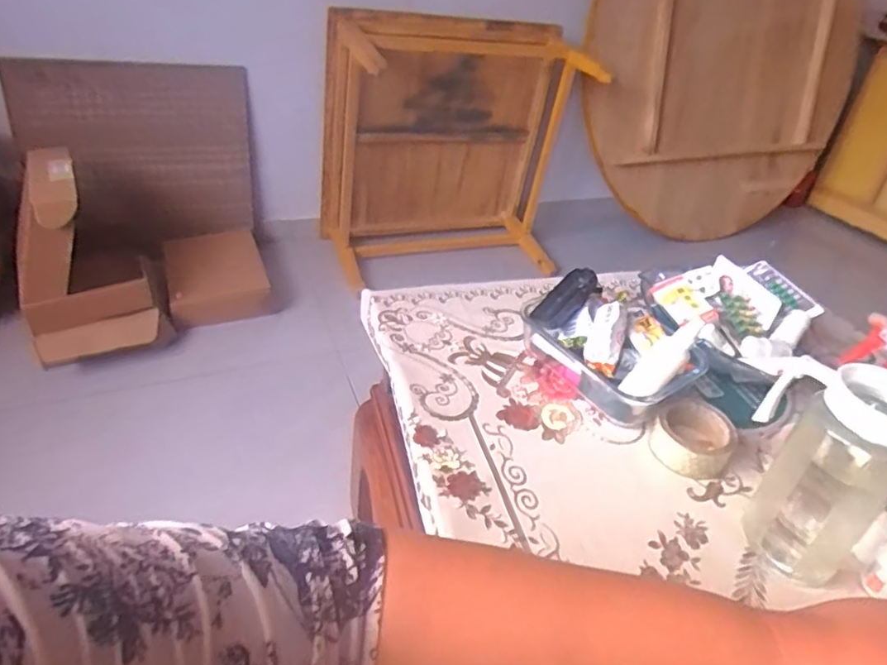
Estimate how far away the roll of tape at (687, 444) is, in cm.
65.4
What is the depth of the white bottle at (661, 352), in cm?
63.4
